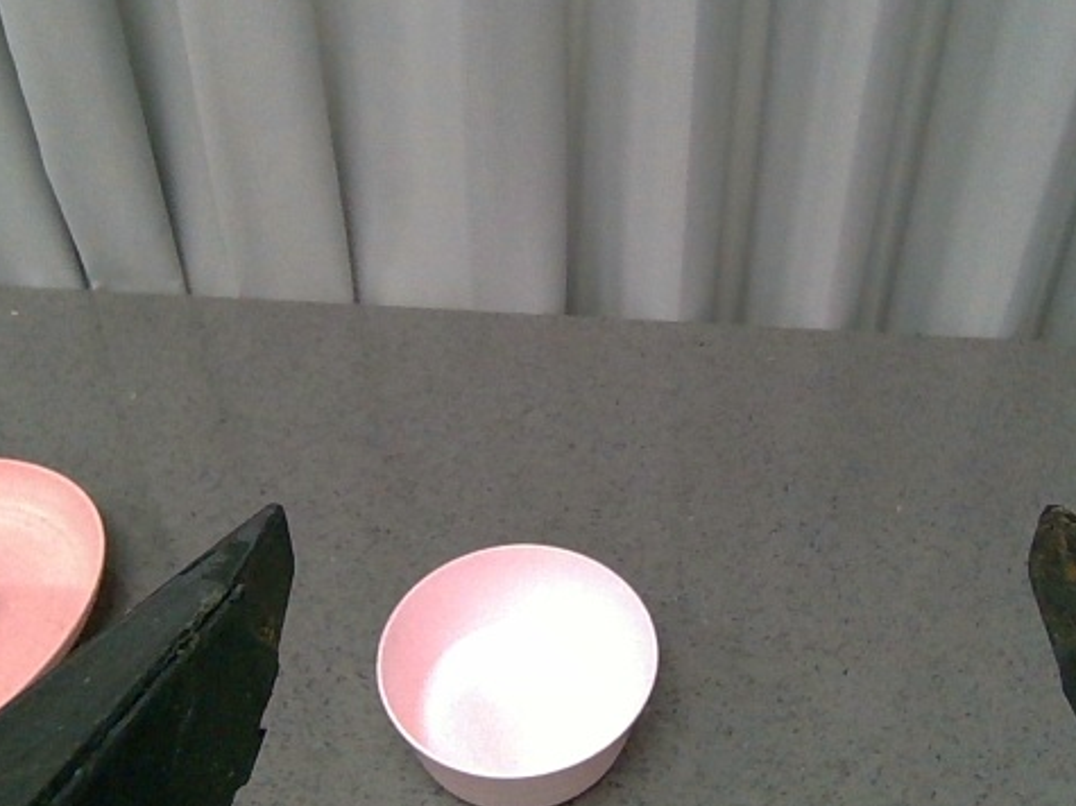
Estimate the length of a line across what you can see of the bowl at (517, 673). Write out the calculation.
True size ≈ 12.0 cm
Opposite edges: (426, 577), (612, 762)
Size in pixels = √((612 - 426)² + (762 - 577)²) = 262 px
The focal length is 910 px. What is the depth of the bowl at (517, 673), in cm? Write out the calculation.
Distance = focal length · true size / size in pixels = 910 · 12.0 / 262 = 41.7 cm
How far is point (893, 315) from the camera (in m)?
0.75
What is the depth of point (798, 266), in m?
0.71
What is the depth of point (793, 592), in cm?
46.8
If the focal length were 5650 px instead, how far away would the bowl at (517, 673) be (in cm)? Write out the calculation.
Distance = focal length · true size / size in pixels = 5650 · 12.0 / 262 = 258.8 cm
